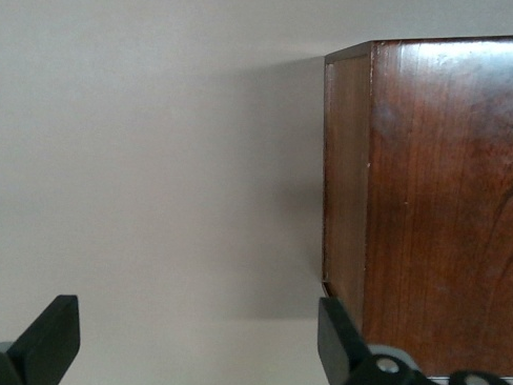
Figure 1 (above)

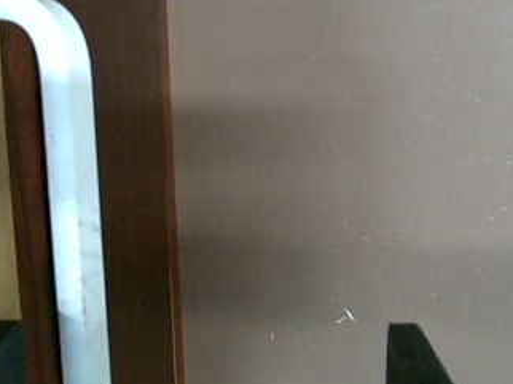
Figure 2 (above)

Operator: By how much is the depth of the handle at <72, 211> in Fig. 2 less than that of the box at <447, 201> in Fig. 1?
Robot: 22.9 cm
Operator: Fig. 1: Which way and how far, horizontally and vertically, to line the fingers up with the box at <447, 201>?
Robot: Right: 22.1 cm, then up: 0.8 cm
